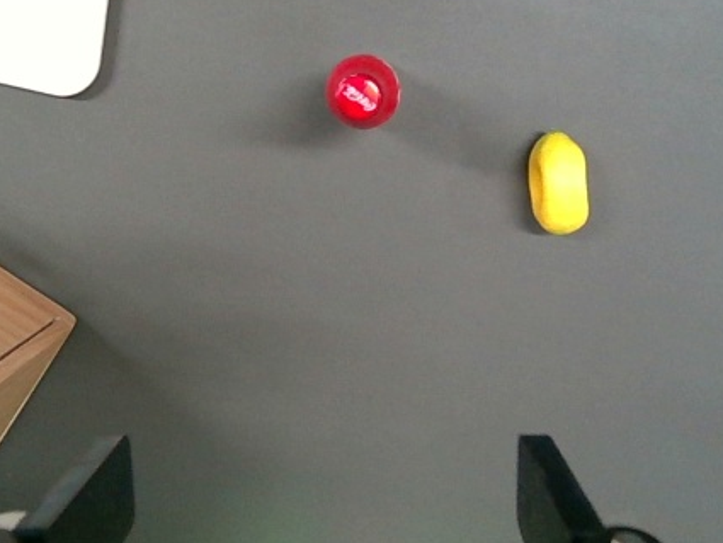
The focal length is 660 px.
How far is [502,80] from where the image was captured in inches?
21.30

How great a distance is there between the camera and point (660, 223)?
57.4cm

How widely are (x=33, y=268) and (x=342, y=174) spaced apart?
295 millimetres

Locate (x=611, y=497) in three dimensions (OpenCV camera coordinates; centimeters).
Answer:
(24.3, 21.9, 65.2)

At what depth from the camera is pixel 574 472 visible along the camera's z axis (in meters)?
0.65

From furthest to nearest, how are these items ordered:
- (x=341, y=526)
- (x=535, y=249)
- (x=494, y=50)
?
(x=341, y=526) → (x=535, y=249) → (x=494, y=50)

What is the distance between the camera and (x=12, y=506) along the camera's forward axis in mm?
665

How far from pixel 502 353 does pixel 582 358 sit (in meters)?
0.07

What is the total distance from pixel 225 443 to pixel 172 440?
0.167 ft

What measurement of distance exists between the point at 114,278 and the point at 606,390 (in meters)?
0.47

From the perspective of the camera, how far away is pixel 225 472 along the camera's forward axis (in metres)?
0.65

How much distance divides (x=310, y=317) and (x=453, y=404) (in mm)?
158

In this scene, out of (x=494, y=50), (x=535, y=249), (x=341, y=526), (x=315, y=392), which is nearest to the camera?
(x=494, y=50)

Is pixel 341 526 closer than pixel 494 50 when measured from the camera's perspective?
No

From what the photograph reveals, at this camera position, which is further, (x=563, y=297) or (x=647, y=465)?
(x=647, y=465)

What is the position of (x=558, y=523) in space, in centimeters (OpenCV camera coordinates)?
(3.2, 4.0, 10.8)

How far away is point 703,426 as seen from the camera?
62.9cm

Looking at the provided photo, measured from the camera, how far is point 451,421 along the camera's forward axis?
2.068ft

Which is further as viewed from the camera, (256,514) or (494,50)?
(256,514)

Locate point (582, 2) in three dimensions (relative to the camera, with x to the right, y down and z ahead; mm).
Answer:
(182, -221, 522)

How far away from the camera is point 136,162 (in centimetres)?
56.5

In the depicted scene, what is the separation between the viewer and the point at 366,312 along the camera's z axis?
600mm

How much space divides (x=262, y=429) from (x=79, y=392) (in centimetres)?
17.8
